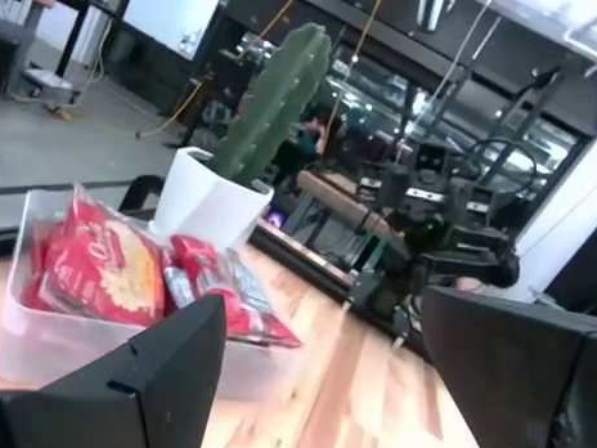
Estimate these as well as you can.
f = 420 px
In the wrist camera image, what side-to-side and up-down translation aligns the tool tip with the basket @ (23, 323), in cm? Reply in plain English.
Just 17.4cm to the left and 8.6cm down.
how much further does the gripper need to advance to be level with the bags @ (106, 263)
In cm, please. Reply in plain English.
Around 20.9cm to go.
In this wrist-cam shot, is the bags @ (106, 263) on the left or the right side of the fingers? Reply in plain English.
For the bags @ (106, 263), it's left.
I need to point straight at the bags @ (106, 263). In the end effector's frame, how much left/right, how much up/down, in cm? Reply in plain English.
You'd move 15.3cm to the left and 8.0cm down.
